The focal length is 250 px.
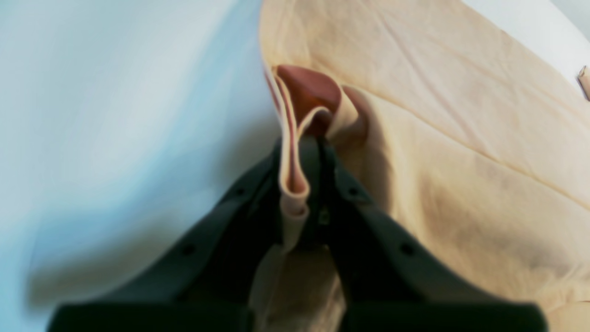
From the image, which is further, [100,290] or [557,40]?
[557,40]

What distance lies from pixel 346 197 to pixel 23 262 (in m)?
0.11

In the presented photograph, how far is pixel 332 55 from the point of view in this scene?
16.7 cm

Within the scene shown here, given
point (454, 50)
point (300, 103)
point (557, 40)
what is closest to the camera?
point (300, 103)

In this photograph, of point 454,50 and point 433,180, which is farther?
point 454,50

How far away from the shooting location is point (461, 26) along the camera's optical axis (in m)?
0.23

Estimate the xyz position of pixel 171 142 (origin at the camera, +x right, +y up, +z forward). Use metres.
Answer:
(-0.056, 0.011, 0.109)

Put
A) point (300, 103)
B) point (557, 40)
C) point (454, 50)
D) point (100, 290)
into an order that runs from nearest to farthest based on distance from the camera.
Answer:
1. point (100, 290)
2. point (300, 103)
3. point (454, 50)
4. point (557, 40)

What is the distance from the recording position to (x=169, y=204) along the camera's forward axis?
0.334 ft

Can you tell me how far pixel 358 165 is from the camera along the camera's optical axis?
0.13 m

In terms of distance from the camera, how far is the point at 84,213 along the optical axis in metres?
0.09

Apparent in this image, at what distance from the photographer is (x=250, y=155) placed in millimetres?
121

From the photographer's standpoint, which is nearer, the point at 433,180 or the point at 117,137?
the point at 117,137

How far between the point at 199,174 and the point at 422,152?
12.8 cm

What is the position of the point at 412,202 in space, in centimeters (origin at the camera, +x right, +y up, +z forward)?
(6.3, -1.9, 14.0)

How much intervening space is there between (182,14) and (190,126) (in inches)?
2.61

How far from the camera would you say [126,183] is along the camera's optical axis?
0.322 ft

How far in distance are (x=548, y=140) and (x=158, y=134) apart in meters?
0.30

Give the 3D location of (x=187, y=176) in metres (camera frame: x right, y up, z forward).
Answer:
(-0.048, -0.004, 0.108)

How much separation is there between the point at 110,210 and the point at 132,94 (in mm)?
51

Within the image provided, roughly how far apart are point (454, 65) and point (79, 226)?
0.26 metres

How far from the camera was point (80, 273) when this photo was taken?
86 mm

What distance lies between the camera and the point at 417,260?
2.41 inches
